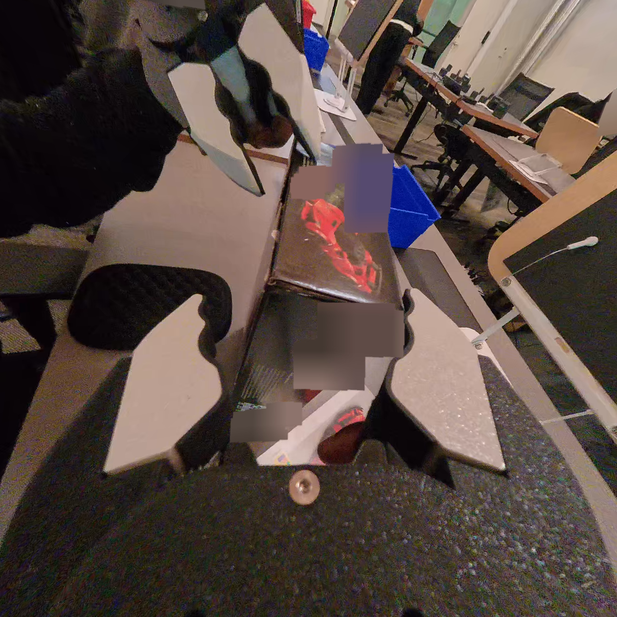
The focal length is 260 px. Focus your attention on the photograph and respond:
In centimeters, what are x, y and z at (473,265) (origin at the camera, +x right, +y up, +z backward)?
(130.7, 34.0, -205.0)

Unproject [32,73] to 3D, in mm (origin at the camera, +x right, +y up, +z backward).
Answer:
(-735, 627, -690)

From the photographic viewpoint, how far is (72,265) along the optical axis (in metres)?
0.384

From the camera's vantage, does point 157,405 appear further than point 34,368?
No

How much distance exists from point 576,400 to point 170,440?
2221 millimetres

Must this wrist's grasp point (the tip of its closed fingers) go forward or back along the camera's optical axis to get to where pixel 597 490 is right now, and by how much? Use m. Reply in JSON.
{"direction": "forward", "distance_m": 0.251}

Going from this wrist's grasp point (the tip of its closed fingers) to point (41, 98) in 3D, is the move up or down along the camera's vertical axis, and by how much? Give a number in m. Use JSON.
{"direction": "up", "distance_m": 0.194}

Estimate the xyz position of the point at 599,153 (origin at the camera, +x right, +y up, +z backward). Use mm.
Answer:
(2052, 1090, -1823)

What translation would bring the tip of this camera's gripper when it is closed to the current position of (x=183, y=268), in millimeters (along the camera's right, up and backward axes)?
(-183, 50, -237)

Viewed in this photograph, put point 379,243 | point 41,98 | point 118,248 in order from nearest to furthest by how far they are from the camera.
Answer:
point 379,243 < point 41,98 < point 118,248

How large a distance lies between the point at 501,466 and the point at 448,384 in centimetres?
2.2

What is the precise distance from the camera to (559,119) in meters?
1.424

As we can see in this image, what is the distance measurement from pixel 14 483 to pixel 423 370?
0.350 metres

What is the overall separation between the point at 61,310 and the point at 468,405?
4.236 feet

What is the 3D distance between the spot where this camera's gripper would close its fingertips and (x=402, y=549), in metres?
0.114

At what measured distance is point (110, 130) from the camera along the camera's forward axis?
0.252 meters

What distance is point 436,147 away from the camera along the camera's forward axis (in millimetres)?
3571

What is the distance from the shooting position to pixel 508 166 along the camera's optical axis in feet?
5.060

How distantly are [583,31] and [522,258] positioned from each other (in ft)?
19.521

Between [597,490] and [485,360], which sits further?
[597,490]

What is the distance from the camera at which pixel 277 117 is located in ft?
0.659

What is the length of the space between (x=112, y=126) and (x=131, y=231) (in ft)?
0.635

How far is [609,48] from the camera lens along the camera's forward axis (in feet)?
10.764

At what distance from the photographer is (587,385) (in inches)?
10.70

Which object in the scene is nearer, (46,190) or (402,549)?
(402,549)

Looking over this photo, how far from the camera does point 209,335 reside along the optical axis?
0.325 ft

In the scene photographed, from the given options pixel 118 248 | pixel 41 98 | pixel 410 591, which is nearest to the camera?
pixel 410 591
